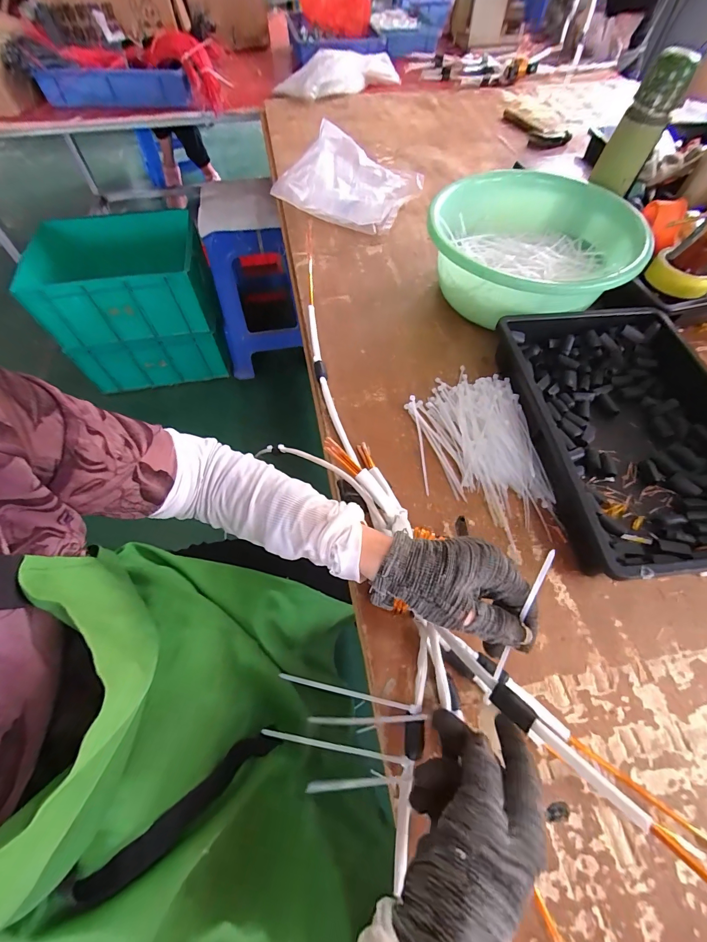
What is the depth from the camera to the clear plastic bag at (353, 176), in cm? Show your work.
Edges: (295, 162), (394, 222)
True span across the line of sight ≈ 23.4 cm
Span in the image = √((394 - 295)² + (222 - 162)²) = 116 px
Focal length ≈ 360 px
Distance from the camera = focal length × true span / span in the image = 360 × 23.4 / 116 = 72.6 cm
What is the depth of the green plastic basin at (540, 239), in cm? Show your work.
Edges: (429, 235), (652, 235)
True span across the line of sight ≈ 35.5 cm
Span in the image = 652 - 429 = 223 px
Distance from the camera = focal length × true span / span in the image = 360 × 35.5 / 223 = 57.3 cm
